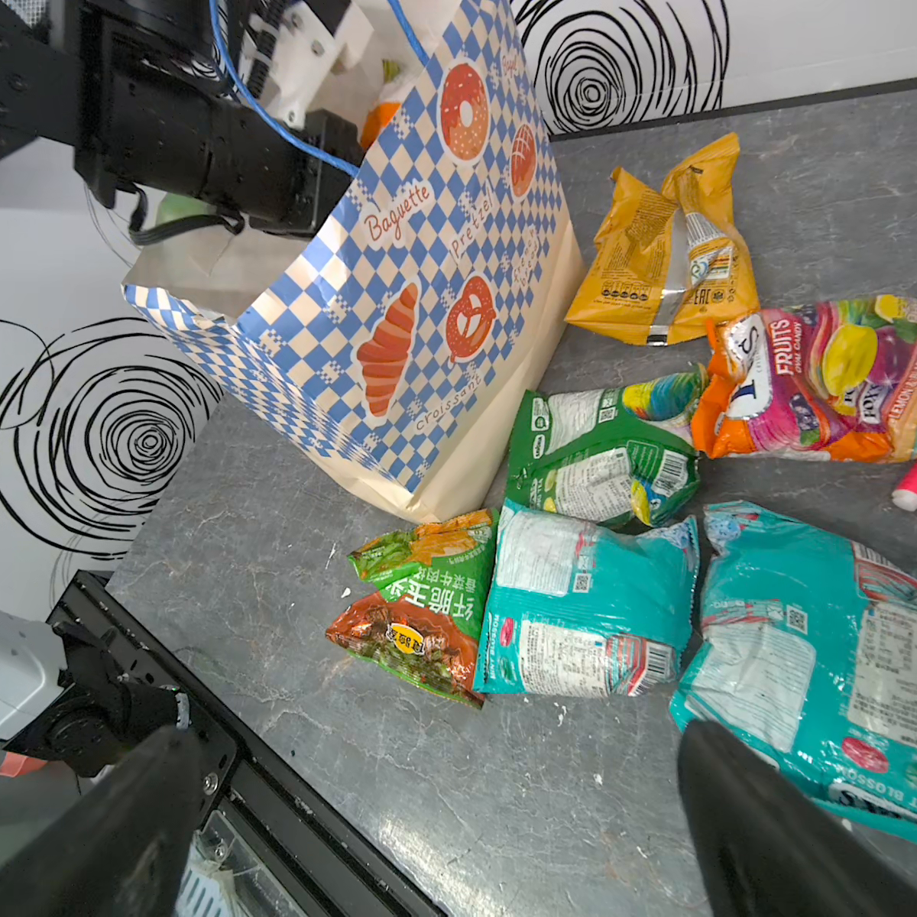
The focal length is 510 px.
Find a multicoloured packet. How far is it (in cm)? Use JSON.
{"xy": [828, 377], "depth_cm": 34.1}
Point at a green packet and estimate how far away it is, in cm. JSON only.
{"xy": [604, 456], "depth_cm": 36.1}
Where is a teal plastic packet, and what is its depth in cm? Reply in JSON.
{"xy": [823, 663], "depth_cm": 27.1}
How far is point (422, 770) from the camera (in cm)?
37.7
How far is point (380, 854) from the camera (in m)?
0.365
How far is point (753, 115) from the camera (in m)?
0.513
